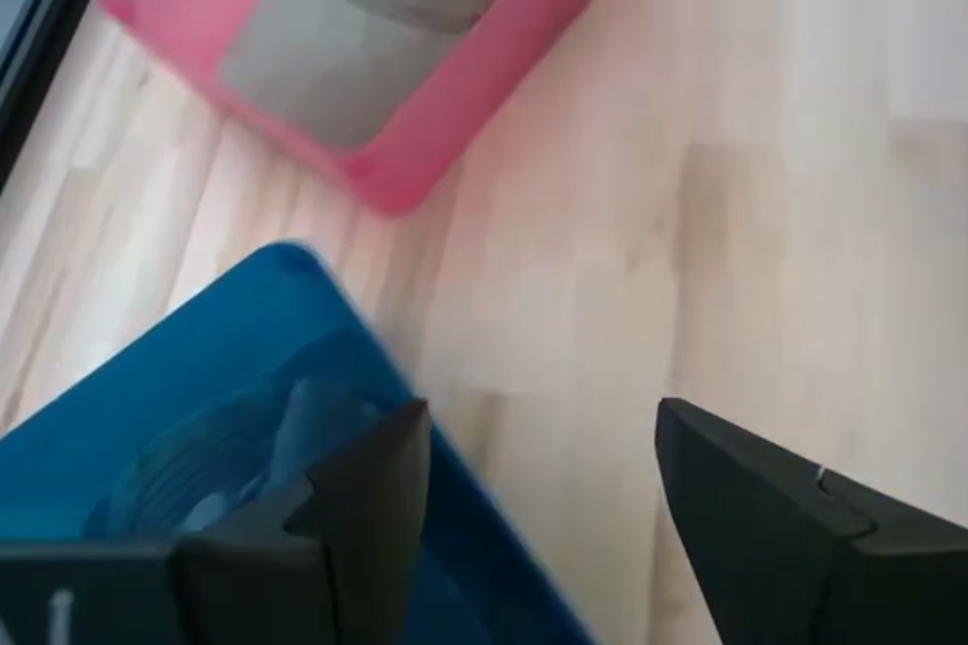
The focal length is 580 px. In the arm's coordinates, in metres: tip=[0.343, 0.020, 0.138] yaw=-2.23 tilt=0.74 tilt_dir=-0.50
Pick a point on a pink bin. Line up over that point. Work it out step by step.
Pink bin: pixel (371, 81)
Going straight down, the gripper lands at: (571, 501)
Gap right in the image ≈ -0.083 m
Gap up in the image ≈ 0.187 m
Image right, in the arm's axes = (cos(yaw), sin(yaw)) = (cos(-2.23), sin(-2.23)) = (-0.612, -0.790)
Image up, in the arm's axes = (-sin(yaw), cos(yaw)) = (0.790, -0.612)
Move = gap right × image right + gap up × image up = -0.083 × (-0.612, -0.790) + 0.187 × (0.790, -0.612) = (0.199, -0.049) m
Goal = tip + move = (0.343, 0.020) + (0.199, -0.049) = (0.542, -0.029) m
Distance to move = √(0.199² + (-0.049)²) = 0.205 m
Already lined up (within 0.02 m)? 0.205 ≥ 0.02, so no
